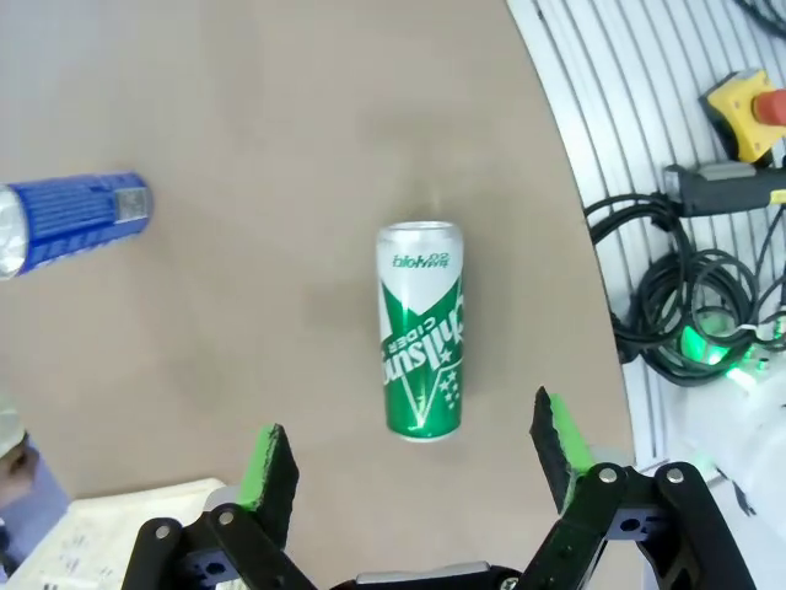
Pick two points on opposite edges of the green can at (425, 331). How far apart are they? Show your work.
Actual size ~ 4.9 cm
Edges: (380, 331), (462, 331)
Apparent size = 462 - 380 = 82 px
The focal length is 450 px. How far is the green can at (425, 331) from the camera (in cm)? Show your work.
Depth = focal length * actual size / apparent size = 450 * 4.9 / 82 = 26.9 cm
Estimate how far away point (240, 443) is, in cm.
34.1
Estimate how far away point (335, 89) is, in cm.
26.5
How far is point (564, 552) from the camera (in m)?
0.070
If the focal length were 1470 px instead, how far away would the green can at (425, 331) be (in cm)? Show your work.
Depth = focal length * actual size / apparent size = 1470 * 4.9 / 82 = 87.8 cm
